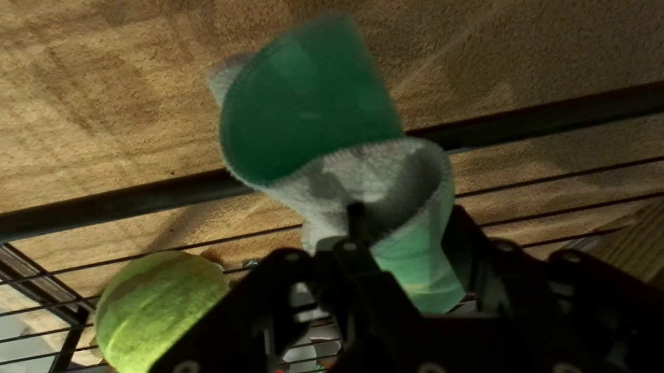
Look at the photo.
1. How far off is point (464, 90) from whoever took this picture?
31.2 centimetres, roughly.
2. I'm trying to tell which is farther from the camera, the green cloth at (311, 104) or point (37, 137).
Point (37, 137) lies farther out.
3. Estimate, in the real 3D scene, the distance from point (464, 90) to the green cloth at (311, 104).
~20.8 centimetres
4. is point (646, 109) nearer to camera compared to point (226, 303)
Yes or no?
no
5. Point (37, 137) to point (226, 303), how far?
About 30.6 centimetres.
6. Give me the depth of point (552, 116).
Looks like 16.5 centimetres.
